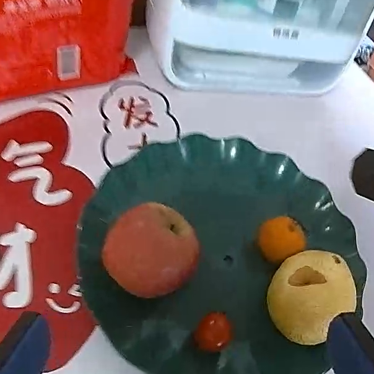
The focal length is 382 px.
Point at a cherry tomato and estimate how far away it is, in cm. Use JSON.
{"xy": [213, 332], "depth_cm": 25.5}
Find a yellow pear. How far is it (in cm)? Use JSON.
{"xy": [306, 298], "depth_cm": 24.9}
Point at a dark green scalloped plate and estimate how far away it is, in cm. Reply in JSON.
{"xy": [223, 179], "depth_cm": 35.4}
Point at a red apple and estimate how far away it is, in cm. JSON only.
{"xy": [151, 249], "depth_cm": 24.8}
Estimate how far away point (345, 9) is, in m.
0.369
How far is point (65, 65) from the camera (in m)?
0.371
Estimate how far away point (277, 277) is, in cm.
27.4
